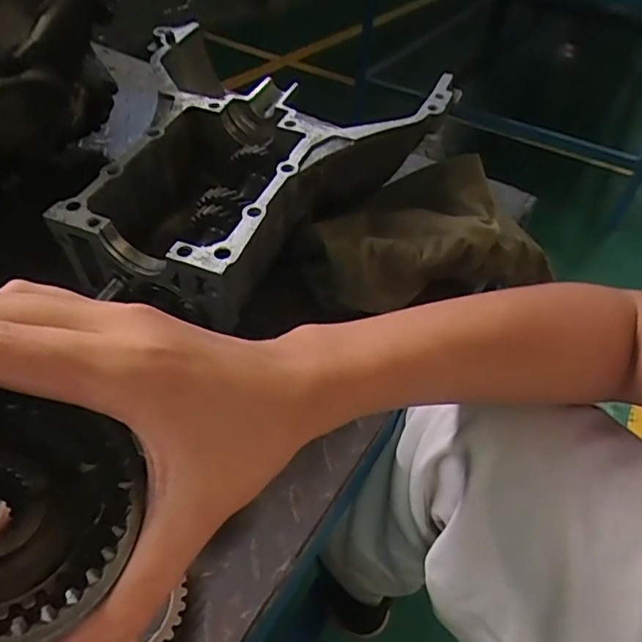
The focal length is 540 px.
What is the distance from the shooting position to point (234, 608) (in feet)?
0.930

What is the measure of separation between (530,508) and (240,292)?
0.228 m

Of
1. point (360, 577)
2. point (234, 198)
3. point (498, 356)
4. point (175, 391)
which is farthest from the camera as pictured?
point (360, 577)

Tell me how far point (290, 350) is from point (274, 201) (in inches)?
7.66

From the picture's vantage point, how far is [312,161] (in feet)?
1.337

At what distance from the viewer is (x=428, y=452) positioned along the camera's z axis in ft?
1.100

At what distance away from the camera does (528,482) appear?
0.985 ft

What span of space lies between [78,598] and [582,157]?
2.083 m

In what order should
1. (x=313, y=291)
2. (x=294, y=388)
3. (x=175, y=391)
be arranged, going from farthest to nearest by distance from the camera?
(x=313, y=291) > (x=294, y=388) > (x=175, y=391)

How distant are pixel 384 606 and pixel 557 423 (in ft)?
1.425

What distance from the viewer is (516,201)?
0.611 meters

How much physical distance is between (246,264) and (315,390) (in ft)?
0.592

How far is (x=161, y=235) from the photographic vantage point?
17.76 inches

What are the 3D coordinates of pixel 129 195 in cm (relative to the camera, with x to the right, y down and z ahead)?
(-14.4, -9.5, 40.7)

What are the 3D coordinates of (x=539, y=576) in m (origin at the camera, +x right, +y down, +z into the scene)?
(0.123, 0.144, 0.304)

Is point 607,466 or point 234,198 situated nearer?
point 607,466

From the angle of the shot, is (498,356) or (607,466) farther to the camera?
(607,466)

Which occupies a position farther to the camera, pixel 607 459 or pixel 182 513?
pixel 607 459

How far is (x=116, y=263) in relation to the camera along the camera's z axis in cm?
37.0

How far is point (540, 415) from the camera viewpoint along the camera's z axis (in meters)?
0.304

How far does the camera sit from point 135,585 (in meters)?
0.160

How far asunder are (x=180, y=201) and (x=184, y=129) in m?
0.060

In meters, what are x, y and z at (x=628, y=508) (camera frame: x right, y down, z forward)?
(0.168, 0.103, 0.295)
